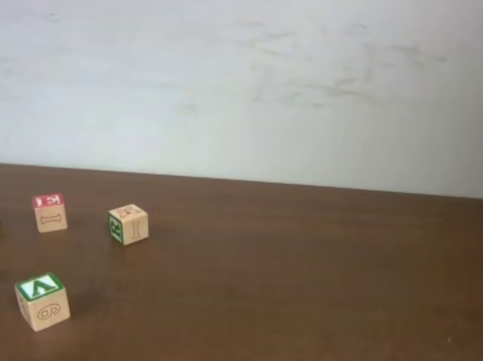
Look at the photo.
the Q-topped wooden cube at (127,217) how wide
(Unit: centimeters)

4.2 cm

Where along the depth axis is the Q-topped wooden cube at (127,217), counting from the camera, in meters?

0.449 m

